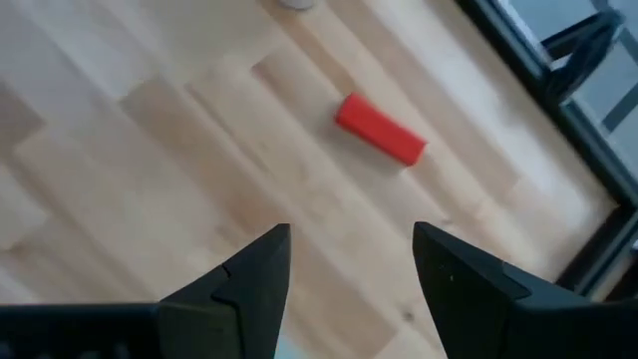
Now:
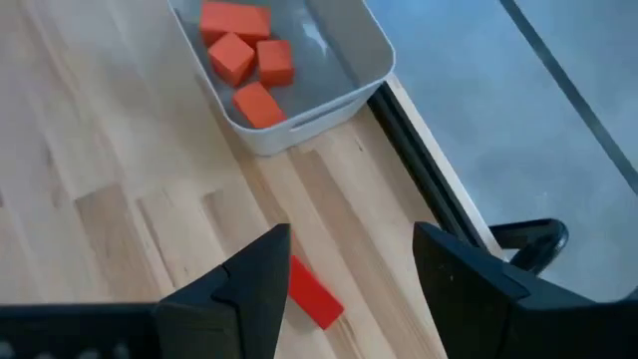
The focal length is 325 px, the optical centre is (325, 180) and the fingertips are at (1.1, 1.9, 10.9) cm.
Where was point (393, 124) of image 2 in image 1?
out of view
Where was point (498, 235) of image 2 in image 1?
[550, 46]
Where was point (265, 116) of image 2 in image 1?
out of view
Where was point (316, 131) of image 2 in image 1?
out of view
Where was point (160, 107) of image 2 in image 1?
out of view
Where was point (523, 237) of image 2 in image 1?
[575, 39]
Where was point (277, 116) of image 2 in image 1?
out of view
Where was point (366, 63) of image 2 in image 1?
out of view
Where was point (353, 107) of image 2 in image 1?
out of view
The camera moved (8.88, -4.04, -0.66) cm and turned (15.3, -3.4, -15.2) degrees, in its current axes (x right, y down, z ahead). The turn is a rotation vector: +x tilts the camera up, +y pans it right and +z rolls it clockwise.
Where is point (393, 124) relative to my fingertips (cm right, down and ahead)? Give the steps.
Match in image 1: out of view, so can't triangulate
Estimated depth ≈ 31.9 cm
Right of the camera = (x - centre x) × depth / focal length = (393 - 325) × 31.9 / 325 = 6.7 cm
Down from the camera = (y - centre y) × depth / focal length = (124 - 180) × 31.9 / 325 = -5.5 cm
Offset = (right, down, depth) - fingertips = (6.7, -5.5, 31.9) - (1.1, 1.9, 10.9) = (5.6, -7.4, 21.0) cm
Between the fingers? no
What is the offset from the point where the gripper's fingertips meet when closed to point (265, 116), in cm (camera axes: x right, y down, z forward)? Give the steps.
Match in image 1: out of view, so can't triangulate
Estimated depth ≈ 29.3 cm
Right of the camera = (x - centre x) × depth / focal length = (265 - 325) × 29.3 / 325 = -5.4 cm
Down from the camera = (y - centre y) × depth / focal length = (116 - 180) × 29.3 / 325 = -5.8 cm
Offset = (right, down, depth) - fingertips = (-5.4, -5.8, 29.3) - (1.1, 1.9, 10.9) = (-6.5, -7.7, 18.4) cm
Between the fingers? no
